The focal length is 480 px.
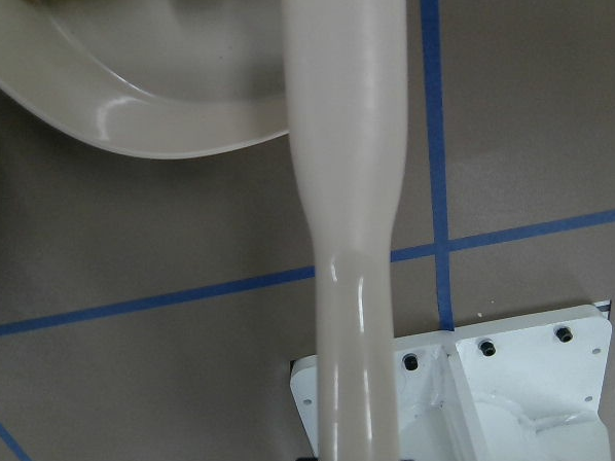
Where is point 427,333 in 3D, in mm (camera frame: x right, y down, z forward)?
(95, 82, 376)

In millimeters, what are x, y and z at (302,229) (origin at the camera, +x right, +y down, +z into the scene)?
(-3, 0, 324)

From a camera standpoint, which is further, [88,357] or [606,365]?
[606,365]

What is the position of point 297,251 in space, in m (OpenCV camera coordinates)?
(-0.007, 0.015, 0.333)

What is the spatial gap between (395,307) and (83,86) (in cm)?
25.4

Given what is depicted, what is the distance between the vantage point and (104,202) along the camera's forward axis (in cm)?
30.8

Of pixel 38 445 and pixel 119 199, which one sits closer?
pixel 119 199

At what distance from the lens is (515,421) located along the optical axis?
40.7cm

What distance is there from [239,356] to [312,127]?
282mm

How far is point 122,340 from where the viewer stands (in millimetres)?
368

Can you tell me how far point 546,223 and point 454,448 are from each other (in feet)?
0.61

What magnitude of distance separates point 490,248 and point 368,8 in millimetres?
243

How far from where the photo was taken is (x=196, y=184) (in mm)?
304

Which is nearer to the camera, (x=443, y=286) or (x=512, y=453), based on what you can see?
(x=443, y=286)

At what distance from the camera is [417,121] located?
28.7 centimetres

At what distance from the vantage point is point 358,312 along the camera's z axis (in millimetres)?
131

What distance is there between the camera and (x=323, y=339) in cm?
13.4

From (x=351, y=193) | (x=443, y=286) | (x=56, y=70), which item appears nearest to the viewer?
(x=351, y=193)

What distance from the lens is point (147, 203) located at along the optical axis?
1.014 ft

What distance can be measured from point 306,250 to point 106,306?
0.15 meters

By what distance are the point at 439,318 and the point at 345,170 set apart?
0.27 m

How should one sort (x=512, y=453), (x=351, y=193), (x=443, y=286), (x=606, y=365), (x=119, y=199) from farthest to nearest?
1. (x=606, y=365)
2. (x=512, y=453)
3. (x=443, y=286)
4. (x=119, y=199)
5. (x=351, y=193)

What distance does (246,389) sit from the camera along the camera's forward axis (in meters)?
0.40
